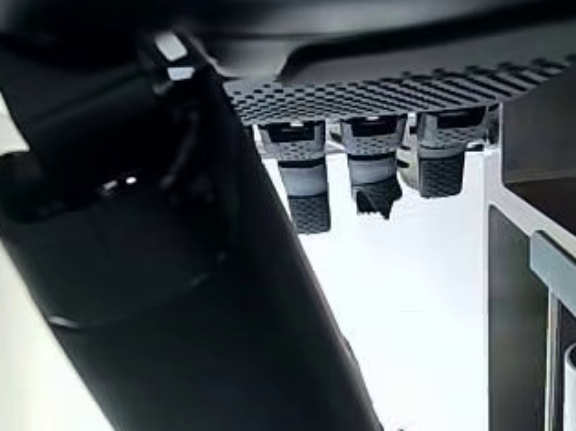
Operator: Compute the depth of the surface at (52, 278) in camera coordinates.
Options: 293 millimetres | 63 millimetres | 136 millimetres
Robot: 63 millimetres
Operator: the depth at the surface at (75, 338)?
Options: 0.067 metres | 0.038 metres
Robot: 0.067 metres
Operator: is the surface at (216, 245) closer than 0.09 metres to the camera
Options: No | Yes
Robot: Yes
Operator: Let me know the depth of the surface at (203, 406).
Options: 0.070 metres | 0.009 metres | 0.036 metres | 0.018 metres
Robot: 0.070 metres
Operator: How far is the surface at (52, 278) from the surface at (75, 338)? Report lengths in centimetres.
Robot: 0.9 centimetres.
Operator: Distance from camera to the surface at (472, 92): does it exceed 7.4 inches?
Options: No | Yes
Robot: No
